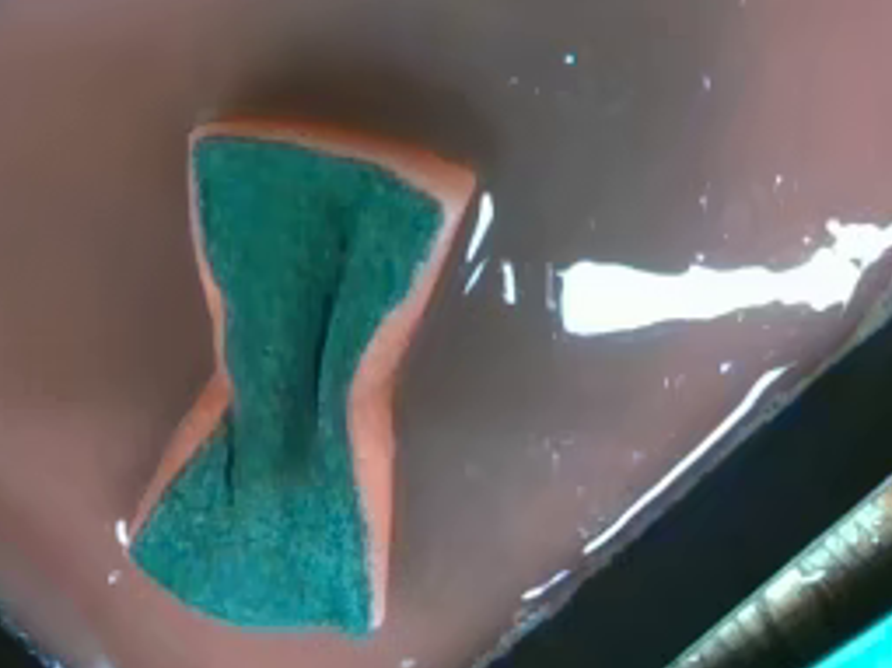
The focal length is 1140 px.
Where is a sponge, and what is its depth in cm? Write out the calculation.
Position in the image: (327, 208)
Opposite edges: (240, 623), (339, 132)
Size in the image = √((339 - 240)² + (623 - 132)²) = 501 px
Real size ≈ 9.5 cm
Distance = focal length · real size / size in the image = 1140 · 9.5 / 501 = 21.6 cm
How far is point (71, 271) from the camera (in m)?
0.227
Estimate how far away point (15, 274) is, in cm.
22.6
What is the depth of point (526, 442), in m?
0.236
